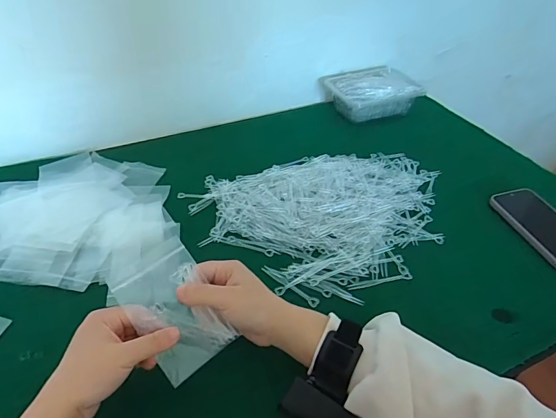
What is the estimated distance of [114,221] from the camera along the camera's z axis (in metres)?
0.551

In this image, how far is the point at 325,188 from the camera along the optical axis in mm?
602

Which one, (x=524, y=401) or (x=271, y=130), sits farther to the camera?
(x=271, y=130)

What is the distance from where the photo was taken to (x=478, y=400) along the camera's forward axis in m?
0.311

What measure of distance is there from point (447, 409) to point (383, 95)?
22.37 inches

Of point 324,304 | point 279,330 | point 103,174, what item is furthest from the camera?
point 103,174

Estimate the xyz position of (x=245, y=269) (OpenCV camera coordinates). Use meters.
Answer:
(-0.034, 0.063, 0.413)

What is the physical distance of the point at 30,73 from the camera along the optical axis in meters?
0.688

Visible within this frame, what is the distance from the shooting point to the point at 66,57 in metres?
0.687

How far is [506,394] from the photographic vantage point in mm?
318

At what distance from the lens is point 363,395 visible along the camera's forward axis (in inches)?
13.33

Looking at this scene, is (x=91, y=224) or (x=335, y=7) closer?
(x=91, y=224)

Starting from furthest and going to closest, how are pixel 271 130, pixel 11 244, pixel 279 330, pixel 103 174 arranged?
1. pixel 271 130
2. pixel 103 174
3. pixel 11 244
4. pixel 279 330

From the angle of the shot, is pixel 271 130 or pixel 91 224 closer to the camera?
pixel 91 224

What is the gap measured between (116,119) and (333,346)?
566 mm

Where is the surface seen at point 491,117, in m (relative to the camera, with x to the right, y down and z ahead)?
(0.598, -0.255, 1.103)

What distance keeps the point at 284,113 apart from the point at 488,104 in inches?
24.61

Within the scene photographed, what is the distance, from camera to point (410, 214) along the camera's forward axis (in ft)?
1.930

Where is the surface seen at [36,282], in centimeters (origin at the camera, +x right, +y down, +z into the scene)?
(-29.4, 8.9, 49.0)

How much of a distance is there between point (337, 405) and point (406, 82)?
640 millimetres

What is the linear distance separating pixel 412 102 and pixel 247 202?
423mm

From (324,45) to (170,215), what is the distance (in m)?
0.507

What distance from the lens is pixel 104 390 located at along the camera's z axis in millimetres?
329
